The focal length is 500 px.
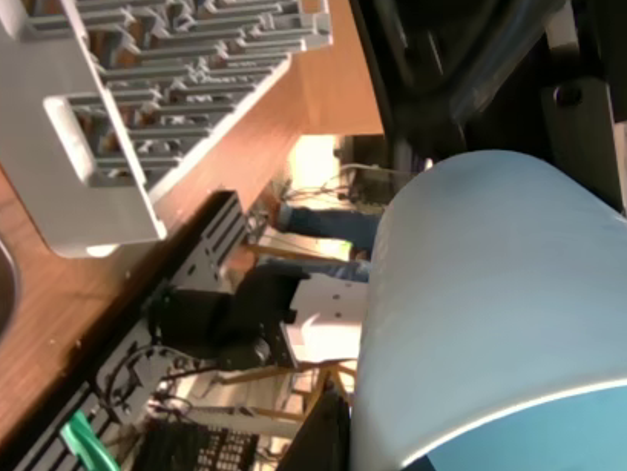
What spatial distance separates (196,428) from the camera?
1.868 meters

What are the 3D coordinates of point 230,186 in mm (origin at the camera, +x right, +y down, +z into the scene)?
(-105, -63, 653)

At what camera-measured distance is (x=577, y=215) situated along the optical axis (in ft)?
0.277

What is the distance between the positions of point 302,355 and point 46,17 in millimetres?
295

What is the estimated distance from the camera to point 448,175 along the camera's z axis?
4.76 inches

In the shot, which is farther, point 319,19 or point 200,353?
point 319,19

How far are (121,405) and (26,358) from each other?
0.092 metres

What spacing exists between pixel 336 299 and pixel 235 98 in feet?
0.765

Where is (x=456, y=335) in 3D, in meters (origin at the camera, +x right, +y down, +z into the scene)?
(0.019, 0.013, 0.064)

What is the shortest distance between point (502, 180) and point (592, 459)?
6.1 centimetres

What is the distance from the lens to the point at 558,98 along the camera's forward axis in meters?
0.153

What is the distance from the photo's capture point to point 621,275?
65 mm

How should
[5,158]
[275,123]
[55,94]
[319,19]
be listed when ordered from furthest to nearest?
1. [275,123]
2. [319,19]
3. [5,158]
4. [55,94]

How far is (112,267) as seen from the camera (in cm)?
45.8

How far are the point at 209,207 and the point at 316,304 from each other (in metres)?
0.244

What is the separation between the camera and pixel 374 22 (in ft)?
0.421

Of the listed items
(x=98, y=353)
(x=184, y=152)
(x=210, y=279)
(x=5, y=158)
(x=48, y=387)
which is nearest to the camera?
(x=5, y=158)

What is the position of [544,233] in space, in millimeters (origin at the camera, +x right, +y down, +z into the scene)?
(38, 0, 79)

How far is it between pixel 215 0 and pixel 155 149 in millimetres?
220

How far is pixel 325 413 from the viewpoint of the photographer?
3.29 inches

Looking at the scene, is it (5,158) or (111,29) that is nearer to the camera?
(5,158)

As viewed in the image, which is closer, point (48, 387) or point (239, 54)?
point (48, 387)

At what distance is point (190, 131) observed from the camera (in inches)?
17.04
